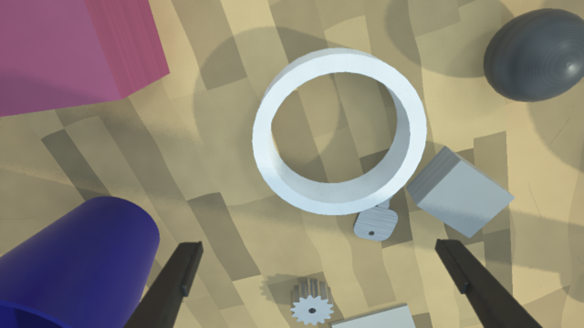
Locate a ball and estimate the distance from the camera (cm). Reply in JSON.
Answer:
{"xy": [536, 56], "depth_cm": 13.9}

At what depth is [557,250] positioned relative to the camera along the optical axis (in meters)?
0.24

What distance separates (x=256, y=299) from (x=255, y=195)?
9.8 centimetres

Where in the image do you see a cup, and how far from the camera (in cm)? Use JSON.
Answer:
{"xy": [80, 268], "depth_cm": 15.5}

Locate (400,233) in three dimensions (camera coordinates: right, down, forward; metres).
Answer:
(0.077, 0.050, 0.229)

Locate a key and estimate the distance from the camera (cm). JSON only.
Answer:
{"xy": [376, 221], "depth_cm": 22.0}

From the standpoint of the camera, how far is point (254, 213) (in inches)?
8.75

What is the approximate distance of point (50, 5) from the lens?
0.11 meters

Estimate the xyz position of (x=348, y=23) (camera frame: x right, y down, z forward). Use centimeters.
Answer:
(2.9, -7.4, 16.9)

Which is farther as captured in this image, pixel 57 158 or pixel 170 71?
pixel 57 158

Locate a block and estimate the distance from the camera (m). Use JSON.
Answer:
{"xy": [458, 192], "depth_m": 0.189}

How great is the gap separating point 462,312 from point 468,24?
222mm

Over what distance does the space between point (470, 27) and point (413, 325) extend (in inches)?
9.02

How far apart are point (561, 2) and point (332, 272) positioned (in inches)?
8.40

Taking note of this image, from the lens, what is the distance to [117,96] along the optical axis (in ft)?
0.42

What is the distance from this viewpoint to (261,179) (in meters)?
0.21

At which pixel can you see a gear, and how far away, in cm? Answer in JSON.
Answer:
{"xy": [311, 302], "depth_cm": 23.7}

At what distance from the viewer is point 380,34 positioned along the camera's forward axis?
0.561ft

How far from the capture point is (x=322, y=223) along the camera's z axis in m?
0.23

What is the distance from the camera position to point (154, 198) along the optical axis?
0.712ft

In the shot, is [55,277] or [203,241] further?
[203,241]

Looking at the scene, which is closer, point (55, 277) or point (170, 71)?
point (55, 277)
